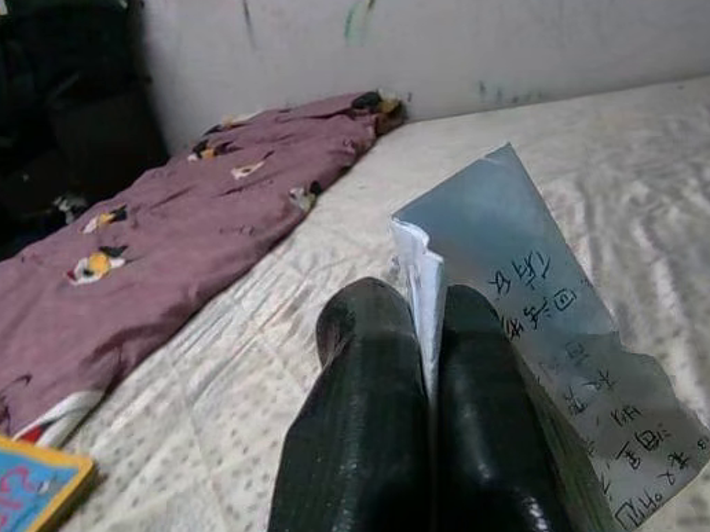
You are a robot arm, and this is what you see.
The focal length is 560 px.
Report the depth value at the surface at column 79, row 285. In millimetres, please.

about 832 millimetres

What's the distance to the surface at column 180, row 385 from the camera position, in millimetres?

about 552 millimetres

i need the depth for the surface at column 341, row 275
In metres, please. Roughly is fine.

about 0.69 metres

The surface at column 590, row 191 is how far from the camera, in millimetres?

about 743 millimetres

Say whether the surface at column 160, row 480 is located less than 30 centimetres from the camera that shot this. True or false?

false

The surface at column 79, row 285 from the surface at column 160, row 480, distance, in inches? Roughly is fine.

about 19 inches

